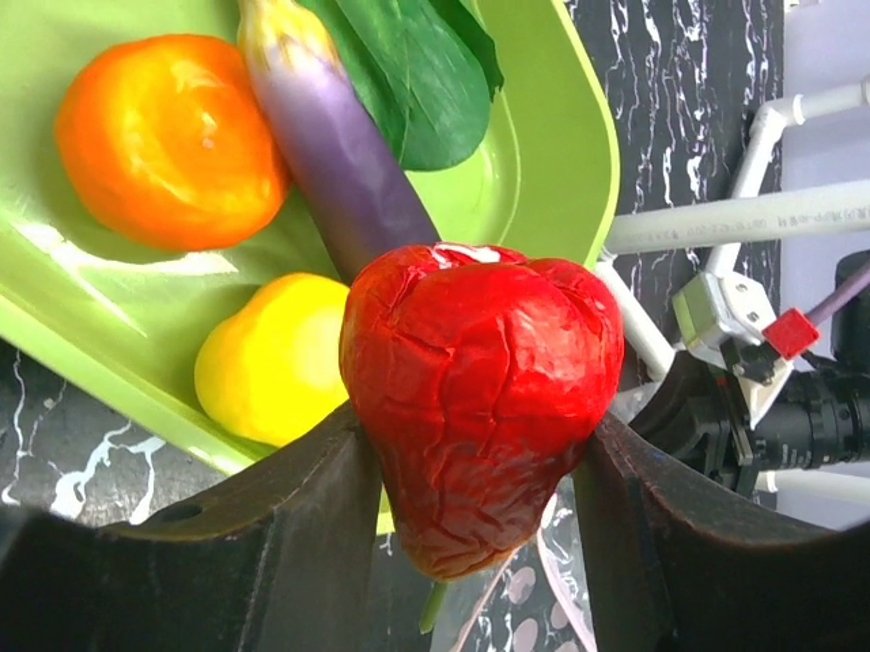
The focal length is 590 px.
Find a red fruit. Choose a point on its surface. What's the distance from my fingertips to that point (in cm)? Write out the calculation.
Where the fingertips would meet: pixel (477, 401), depth ~ 14.9 cm
Red fruit: pixel (483, 345), depth ~ 10.0 cm
Ahead = object depth - fingertip depth = 10.0 - 14.9 = -4.9 cm
Right of the fingertips ~ 0.2 cm
Down from the fingertips ~ -1.5 cm
Distance = sqrt(ahead**2 + right**2 + down**2) = sqrt((-4.9)**2 + 0.2**2 + (-1.5)**2) = 5.1 cm
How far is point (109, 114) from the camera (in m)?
0.189
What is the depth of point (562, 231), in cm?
34.8
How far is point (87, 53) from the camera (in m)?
0.227
